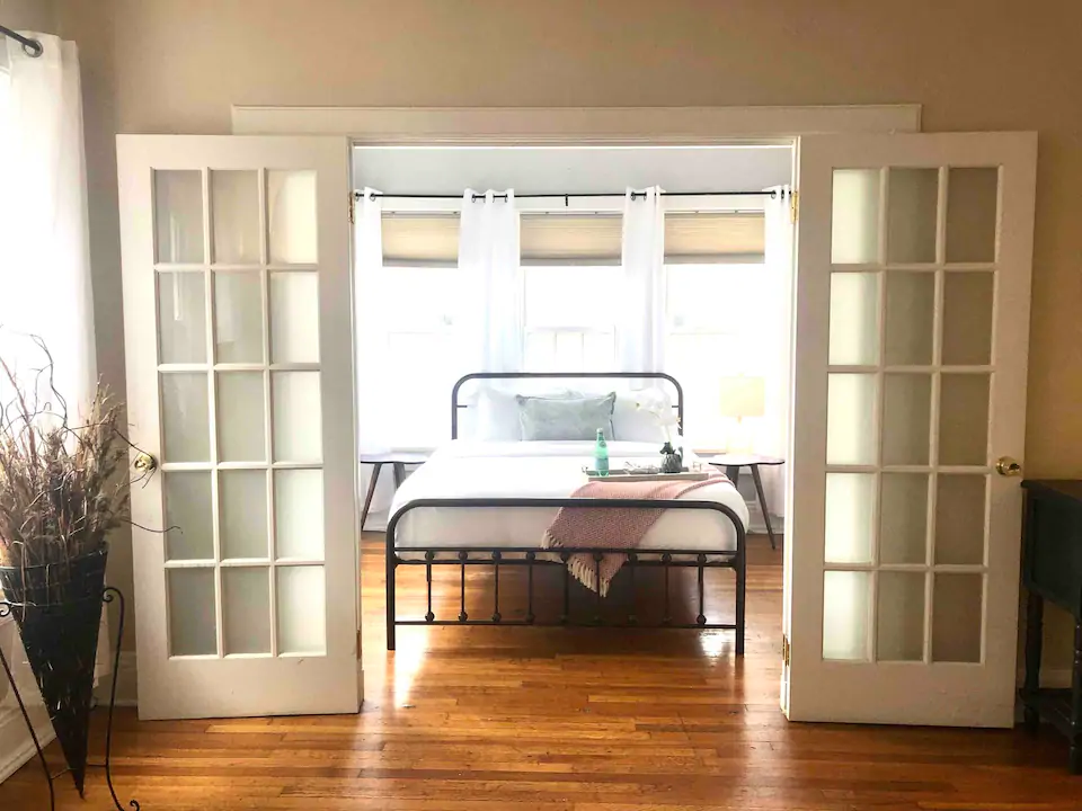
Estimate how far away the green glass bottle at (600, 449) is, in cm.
413.3
